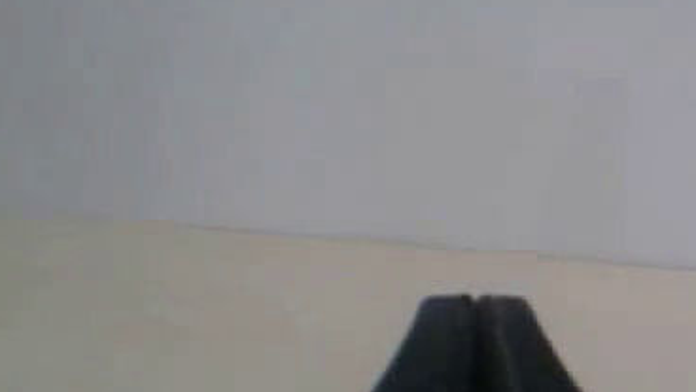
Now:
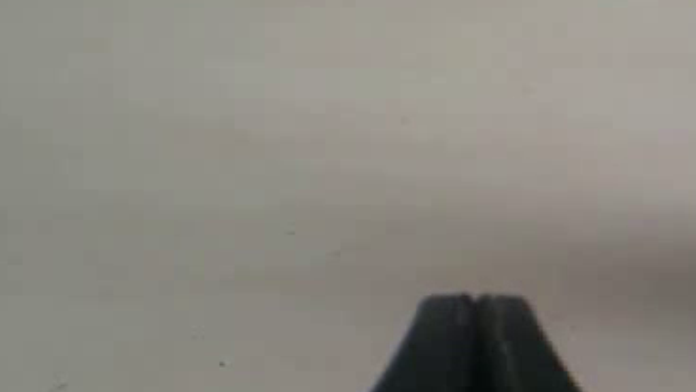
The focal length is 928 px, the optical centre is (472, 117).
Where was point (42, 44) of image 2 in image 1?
out of view
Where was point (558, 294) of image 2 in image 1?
out of view
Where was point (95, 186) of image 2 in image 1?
out of view
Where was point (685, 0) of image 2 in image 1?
[584, 342]
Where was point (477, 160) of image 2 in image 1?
out of view
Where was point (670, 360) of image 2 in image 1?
out of view
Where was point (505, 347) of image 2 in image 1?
on the gripper
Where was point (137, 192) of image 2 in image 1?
out of view
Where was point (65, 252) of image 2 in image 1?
out of view
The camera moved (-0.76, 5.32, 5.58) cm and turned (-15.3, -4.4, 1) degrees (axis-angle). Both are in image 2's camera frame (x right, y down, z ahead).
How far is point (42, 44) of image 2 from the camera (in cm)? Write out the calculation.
Same point in image 1: out of view, so can't triangulate
Depth ≈ 47.5 cm
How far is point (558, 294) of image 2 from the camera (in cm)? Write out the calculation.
Same point in image 1: out of view, so can't triangulate
Depth ≈ 36.7 cm
